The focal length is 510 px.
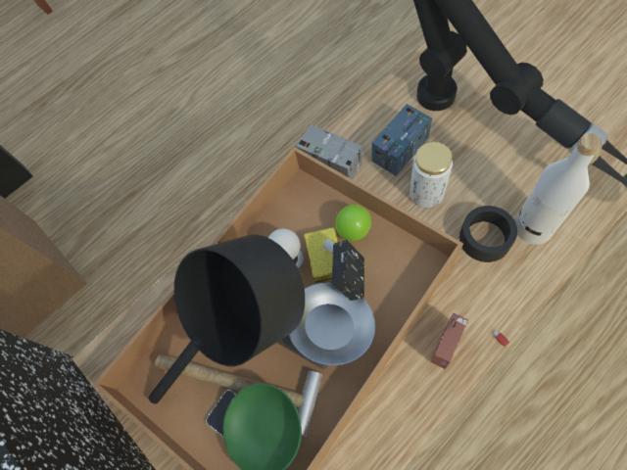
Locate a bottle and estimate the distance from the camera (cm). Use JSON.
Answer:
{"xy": [556, 192], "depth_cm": 85.3}

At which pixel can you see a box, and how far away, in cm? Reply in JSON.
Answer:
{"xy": [332, 151], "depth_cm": 107.5}

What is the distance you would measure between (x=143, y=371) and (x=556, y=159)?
0.953 m

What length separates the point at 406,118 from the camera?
1.089 meters

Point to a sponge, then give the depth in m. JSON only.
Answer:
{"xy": [320, 254], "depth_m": 1.025}

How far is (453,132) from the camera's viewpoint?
3.770ft

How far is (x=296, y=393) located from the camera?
36.65 inches

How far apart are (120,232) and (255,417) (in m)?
1.406

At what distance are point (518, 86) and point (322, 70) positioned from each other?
59.56 inches

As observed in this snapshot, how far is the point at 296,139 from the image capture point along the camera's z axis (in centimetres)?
220.2

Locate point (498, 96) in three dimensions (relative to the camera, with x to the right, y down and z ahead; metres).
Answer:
(0.352, -0.264, 0.981)

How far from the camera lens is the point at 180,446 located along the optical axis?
0.932 metres

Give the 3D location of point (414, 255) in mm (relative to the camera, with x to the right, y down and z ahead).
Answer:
(204, 40, 1036)

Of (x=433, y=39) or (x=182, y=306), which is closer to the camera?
(x=182, y=306)

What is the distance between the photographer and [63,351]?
1.919 meters

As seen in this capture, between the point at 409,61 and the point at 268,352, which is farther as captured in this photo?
the point at 409,61

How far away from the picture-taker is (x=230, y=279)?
37.78 inches

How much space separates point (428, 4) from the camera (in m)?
0.972

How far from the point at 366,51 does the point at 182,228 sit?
116.0cm
